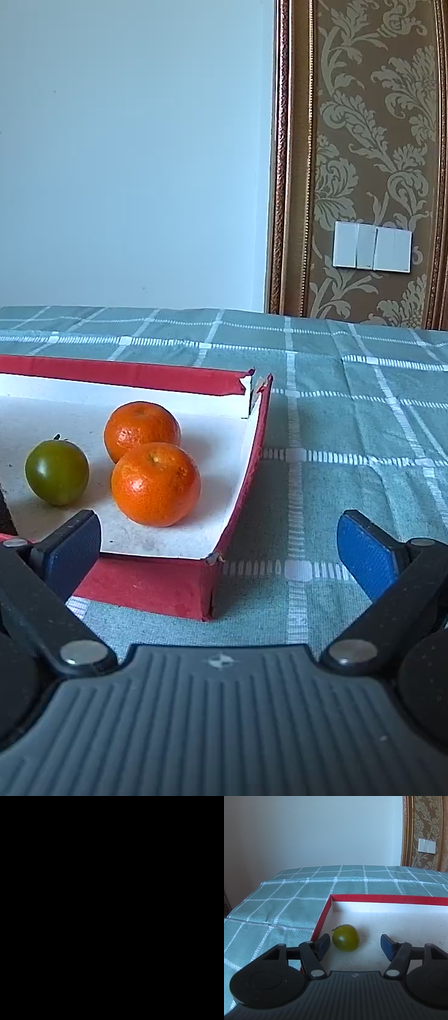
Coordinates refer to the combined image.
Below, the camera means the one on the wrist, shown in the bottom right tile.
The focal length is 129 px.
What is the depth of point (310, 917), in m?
0.232
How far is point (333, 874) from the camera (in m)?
0.436
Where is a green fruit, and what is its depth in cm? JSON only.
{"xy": [345, 937], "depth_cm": 15.1}
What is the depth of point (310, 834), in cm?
59.7
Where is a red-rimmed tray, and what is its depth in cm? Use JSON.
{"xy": [393, 898], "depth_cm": 22.9}
